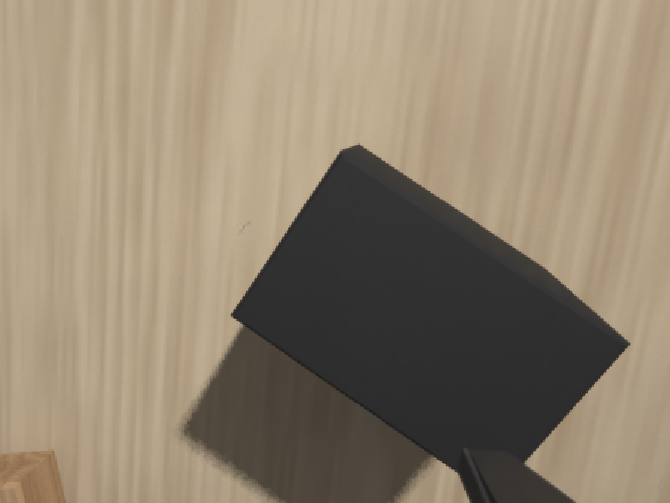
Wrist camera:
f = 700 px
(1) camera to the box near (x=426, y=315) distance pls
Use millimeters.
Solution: Close to 136 mm.
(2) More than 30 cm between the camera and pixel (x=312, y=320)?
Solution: nope
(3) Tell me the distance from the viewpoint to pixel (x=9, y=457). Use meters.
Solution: Estimated at 0.227 m.
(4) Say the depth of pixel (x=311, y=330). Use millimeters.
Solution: Looks like 138 mm.
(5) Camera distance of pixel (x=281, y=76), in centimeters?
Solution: Maybe 20.5 cm.
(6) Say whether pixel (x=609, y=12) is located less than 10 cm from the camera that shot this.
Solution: nope
